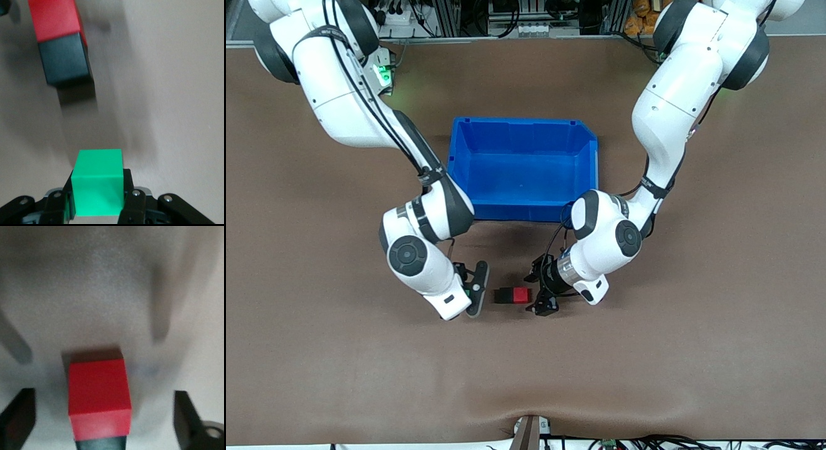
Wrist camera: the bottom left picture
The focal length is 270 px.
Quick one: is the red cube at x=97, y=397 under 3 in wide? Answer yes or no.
yes
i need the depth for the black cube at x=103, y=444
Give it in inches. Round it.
around 6 in
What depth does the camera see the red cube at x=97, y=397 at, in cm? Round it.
around 14 cm
